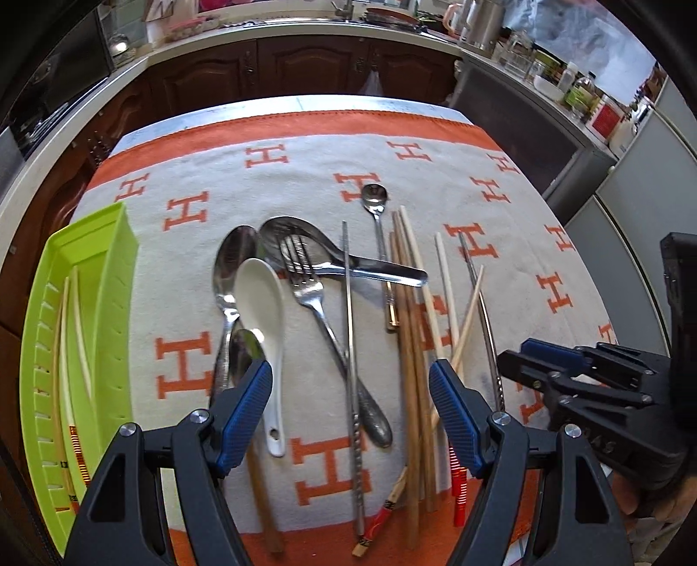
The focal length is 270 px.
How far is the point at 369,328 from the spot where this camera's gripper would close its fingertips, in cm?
5.8

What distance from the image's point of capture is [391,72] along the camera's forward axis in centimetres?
70.1

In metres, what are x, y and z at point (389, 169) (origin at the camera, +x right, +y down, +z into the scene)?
(0.047, -0.140, 0.271)

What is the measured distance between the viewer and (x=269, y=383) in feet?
0.365

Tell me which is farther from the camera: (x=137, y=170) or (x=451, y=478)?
(x=137, y=170)

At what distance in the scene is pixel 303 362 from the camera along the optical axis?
0.169 meters

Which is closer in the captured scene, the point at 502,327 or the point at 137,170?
the point at 502,327

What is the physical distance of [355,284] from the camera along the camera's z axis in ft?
0.654

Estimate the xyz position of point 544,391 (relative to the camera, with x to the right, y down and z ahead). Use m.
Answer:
(0.111, 0.054, 0.114)

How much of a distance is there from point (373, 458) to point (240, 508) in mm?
93

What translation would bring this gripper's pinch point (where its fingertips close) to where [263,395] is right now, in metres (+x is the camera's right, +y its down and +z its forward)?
(-0.035, 0.007, -0.028)

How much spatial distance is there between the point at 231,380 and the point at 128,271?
0.132 metres

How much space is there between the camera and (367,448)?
14.8cm

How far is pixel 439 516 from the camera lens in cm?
12.6

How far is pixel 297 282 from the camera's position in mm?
192

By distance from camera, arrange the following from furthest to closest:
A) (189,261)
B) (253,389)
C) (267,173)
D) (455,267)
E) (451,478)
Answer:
1. (267,173)
2. (455,267)
3. (189,261)
4. (451,478)
5. (253,389)

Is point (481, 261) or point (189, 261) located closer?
point (189, 261)

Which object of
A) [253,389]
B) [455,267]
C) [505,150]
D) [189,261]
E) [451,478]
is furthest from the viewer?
[505,150]

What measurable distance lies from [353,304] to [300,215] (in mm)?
95

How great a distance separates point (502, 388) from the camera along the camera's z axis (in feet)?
0.563

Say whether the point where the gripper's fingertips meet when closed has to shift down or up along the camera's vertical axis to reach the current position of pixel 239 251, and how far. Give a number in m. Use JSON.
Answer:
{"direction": "up", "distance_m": 0.065}

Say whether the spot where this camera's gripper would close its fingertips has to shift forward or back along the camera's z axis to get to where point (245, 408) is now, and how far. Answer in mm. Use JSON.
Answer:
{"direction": "back", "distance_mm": 46}

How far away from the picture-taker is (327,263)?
0.643 ft

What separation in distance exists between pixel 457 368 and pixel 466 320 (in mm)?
40

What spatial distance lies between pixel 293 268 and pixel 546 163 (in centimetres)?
77.9

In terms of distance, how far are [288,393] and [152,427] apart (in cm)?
10.4

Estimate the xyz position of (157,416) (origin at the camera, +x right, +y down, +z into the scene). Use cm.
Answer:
(-13.0, 8.3, 13.5)
